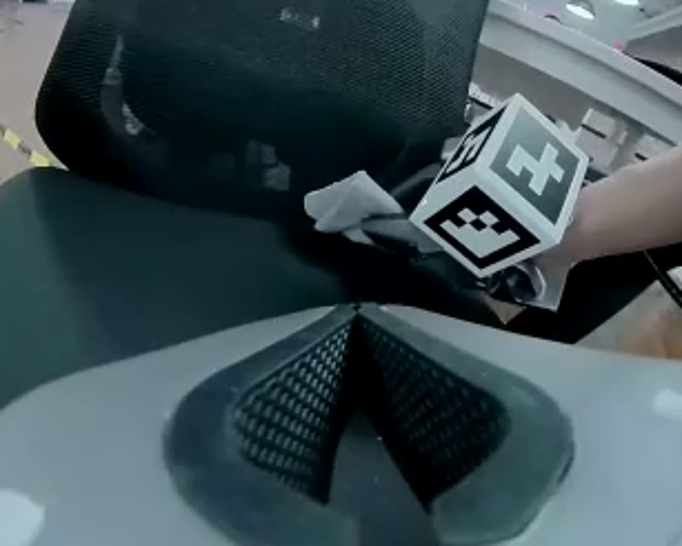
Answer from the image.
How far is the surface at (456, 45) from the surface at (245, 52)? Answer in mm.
Just about 249 mm.
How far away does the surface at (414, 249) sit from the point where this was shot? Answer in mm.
The camera is 287 mm from the surface at (414, 249).
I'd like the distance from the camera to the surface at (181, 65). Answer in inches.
Somewhere near 10.0 in.
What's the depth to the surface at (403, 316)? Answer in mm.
Roughly 111 mm.
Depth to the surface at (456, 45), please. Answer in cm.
31.8 cm from the camera.
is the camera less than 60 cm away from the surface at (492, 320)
Yes
